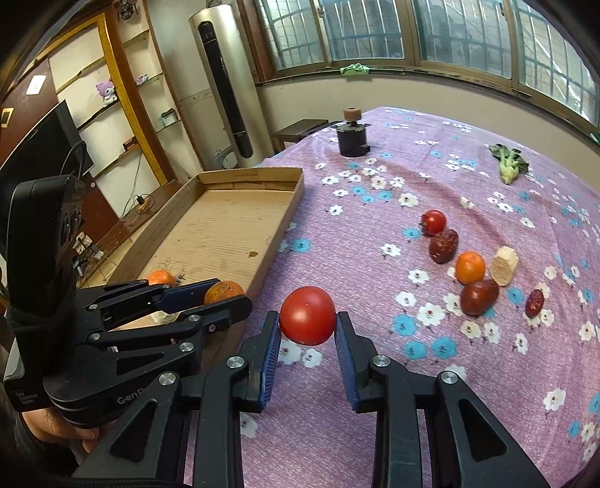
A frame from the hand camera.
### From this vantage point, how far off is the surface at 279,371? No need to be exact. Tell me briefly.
Along the camera's viewing axis, the surface at 279,371 is 17 cm out.

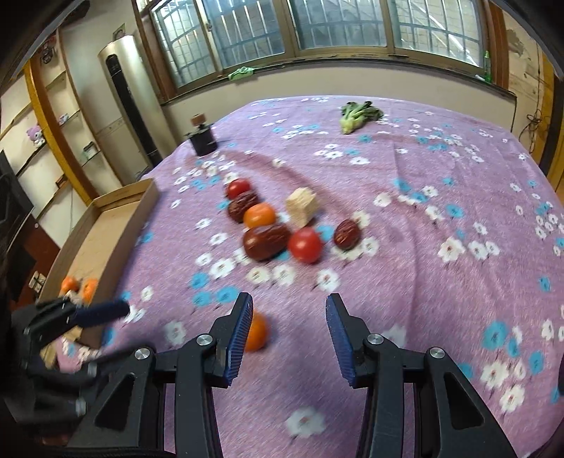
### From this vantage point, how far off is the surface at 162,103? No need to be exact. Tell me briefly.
Along the camera's viewing axis, the surface at 162,103 is 151 cm out.

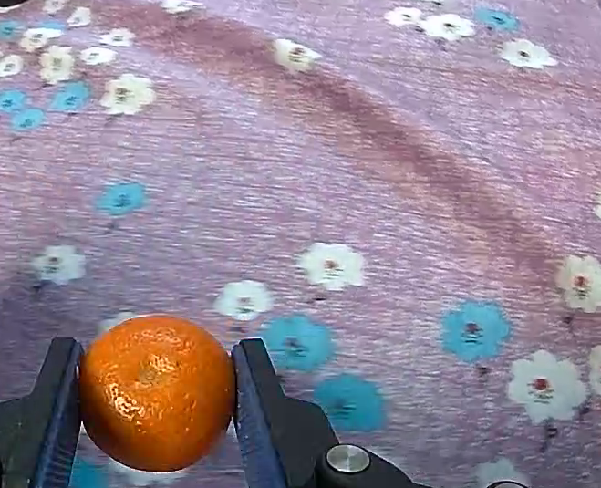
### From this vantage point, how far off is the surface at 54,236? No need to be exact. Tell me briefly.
Along the camera's viewing axis, the surface at 54,236 is 21 cm out.

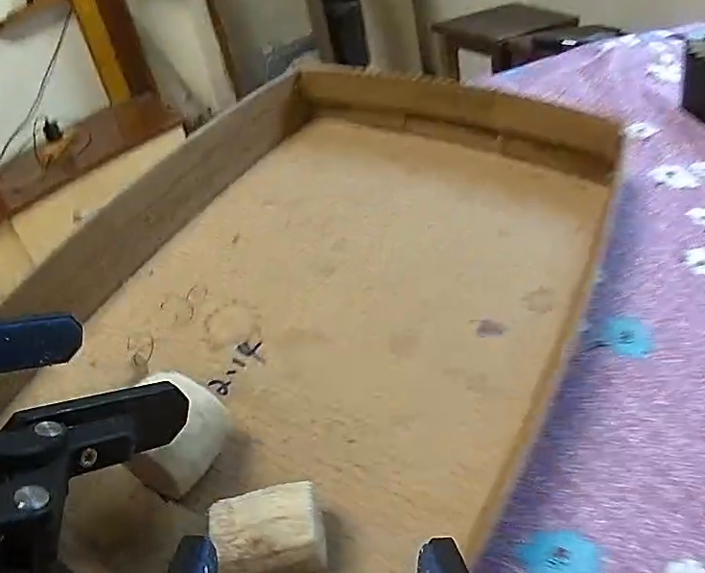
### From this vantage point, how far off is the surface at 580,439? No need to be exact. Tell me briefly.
Along the camera's viewing axis, the surface at 580,439 is 19 cm out.

